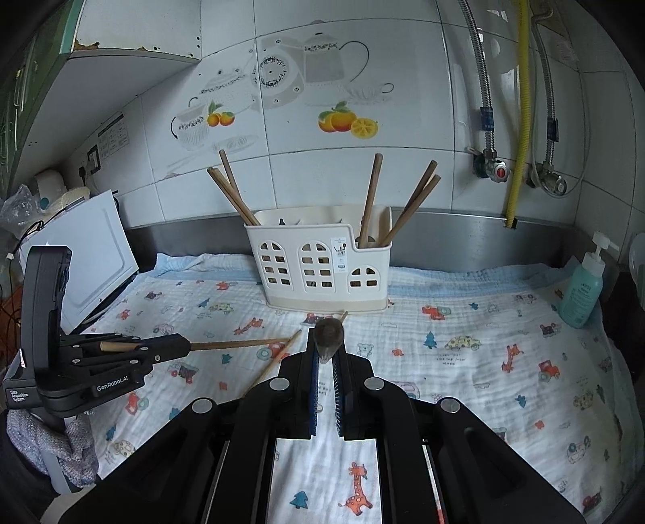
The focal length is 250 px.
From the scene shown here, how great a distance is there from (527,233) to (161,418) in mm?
651

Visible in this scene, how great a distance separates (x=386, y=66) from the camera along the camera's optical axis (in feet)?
0.941

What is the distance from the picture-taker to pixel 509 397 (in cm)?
19.7

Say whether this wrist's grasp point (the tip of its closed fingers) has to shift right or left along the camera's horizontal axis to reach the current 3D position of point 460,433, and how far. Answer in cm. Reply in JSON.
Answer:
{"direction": "right", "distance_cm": 3.8}

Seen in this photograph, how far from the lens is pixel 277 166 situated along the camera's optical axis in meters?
0.423

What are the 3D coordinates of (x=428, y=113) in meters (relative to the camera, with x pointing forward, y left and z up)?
(0.317, -0.175, 0.262)

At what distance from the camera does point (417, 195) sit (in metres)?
0.231

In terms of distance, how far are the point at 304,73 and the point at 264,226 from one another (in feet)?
0.924

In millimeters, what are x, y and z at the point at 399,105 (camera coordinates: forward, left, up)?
(321, -127, 275)

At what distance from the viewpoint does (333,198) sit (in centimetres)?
43.7

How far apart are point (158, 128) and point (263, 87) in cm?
28.2

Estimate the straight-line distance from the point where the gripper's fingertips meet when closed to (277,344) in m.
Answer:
0.210

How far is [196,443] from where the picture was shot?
0.166ft

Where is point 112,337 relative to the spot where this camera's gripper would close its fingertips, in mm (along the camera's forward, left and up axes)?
(35, 195, -23)

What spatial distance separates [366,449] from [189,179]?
578mm

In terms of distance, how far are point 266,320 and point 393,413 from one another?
320 mm

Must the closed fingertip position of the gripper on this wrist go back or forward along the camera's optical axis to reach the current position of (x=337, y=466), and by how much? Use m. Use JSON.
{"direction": "forward", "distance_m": 0.049}

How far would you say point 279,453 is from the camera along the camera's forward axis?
0.193 meters

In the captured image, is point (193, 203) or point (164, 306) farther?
point (193, 203)

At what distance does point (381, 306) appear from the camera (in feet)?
1.163

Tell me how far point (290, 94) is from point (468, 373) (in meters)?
0.496

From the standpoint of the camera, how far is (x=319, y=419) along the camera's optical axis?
223 mm

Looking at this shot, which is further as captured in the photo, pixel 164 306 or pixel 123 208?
pixel 123 208

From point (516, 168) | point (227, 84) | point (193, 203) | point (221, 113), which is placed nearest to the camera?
point (516, 168)

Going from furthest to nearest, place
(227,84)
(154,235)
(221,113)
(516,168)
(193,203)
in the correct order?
1. (154,235)
2. (193,203)
3. (221,113)
4. (227,84)
5. (516,168)

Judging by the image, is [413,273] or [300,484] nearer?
[300,484]

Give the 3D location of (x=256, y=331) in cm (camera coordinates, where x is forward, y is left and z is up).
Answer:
(34.6, 9.5, -8.4)
